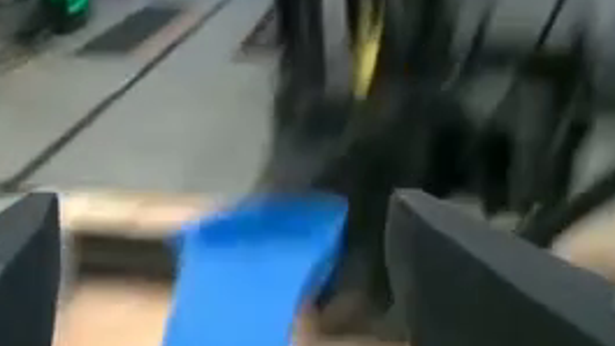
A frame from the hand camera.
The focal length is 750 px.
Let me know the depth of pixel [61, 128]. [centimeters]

349.0 centimeters

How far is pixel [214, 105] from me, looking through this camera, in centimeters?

371.2 centimeters

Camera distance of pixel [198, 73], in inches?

165.1 inches

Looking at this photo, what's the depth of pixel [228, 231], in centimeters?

27.0 centimeters

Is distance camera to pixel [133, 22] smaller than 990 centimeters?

Yes

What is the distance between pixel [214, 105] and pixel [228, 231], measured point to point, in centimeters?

348.8 centimeters

